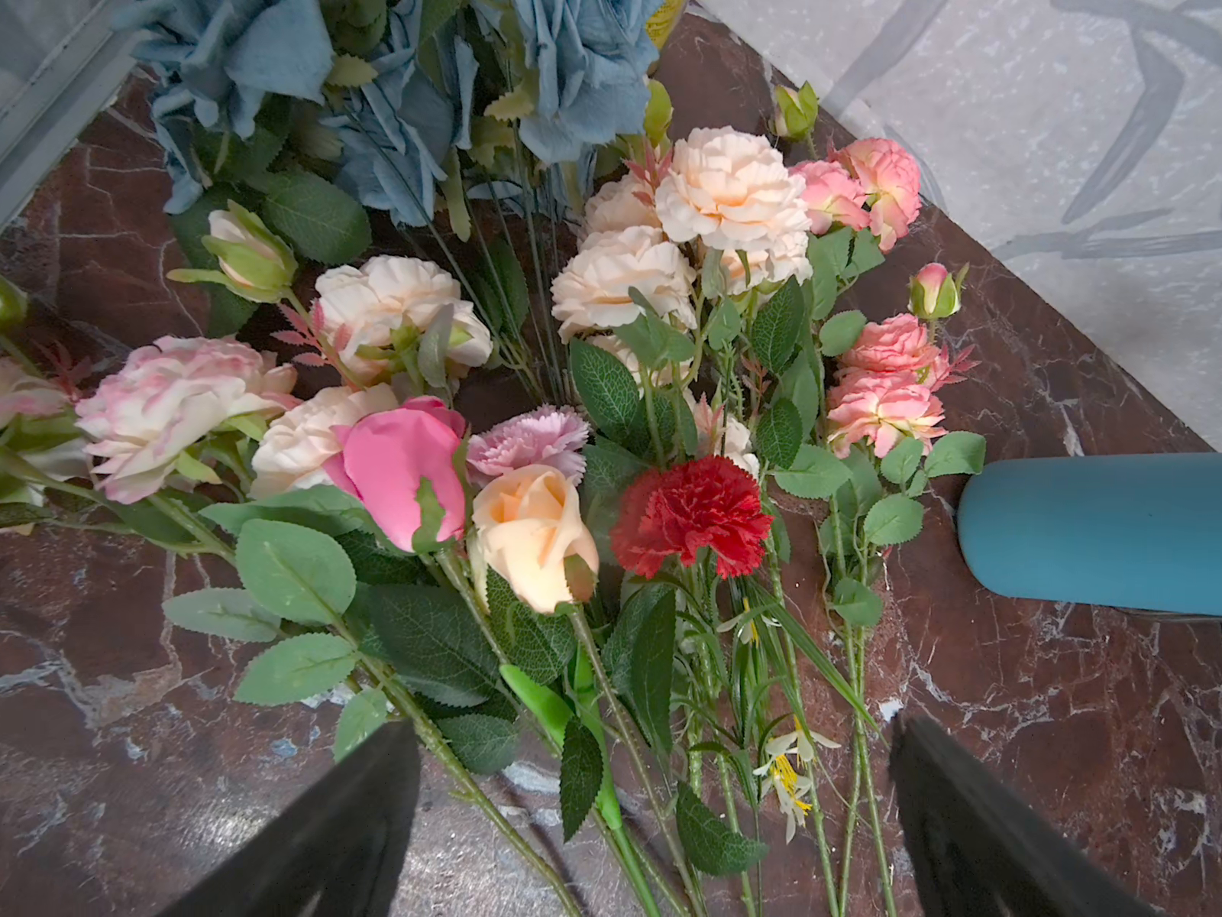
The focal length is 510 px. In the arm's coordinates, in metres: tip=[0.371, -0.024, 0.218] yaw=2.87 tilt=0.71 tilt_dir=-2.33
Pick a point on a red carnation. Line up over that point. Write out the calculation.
Red carnation: at (691, 507)
Spot straight below the gripper: (535, 623)
Error right in the image ~ 0.059 m
Error up in the image ~ 0.048 m
Image right, in the arm's axes = (cos(yaw), sin(yaw)) = (cos(2.87), sin(2.87)) = (-0.963, 0.268)
Image up, in the arm's axes = (-sin(yaw), cos(yaw)) = (-0.268, -0.963)
Move = error right * image right + error up * image up = 0.059 * (-0.963, 0.268) + 0.048 * (-0.268, -0.963) = (-0.070, -0.030) m
Target = tip + move = (0.371, -0.024) + (-0.070, -0.030) = (0.301, -0.054) m
Distance to move = sqrt((-0.070)**2 + (-0.030)**2) = 0.076 m
Lined up to begin with (within 0.02 m)? 0.076 >= 0.02, so no
